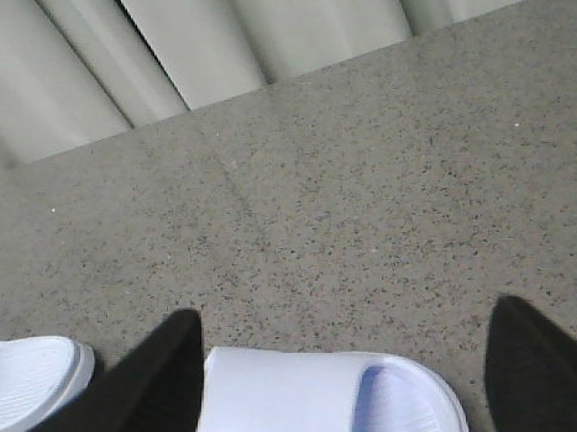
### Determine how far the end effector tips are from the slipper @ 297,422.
17.7 cm

